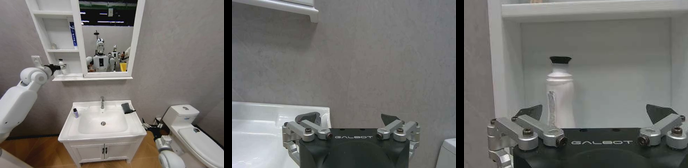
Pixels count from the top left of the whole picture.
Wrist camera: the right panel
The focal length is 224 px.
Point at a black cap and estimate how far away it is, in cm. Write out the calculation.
Location: (560, 60)
Endpoints: (550, 59), (570, 59)
Size in pixels = 570 - 550 = 20 px
Physical size ≈ 2.9 cm
Depth = focal length * physical size / size in pixels = 224 * 2.9 / 20 = 32.5 cm
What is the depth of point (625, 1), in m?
0.303
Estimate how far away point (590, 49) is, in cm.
40.4
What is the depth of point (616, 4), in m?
0.303
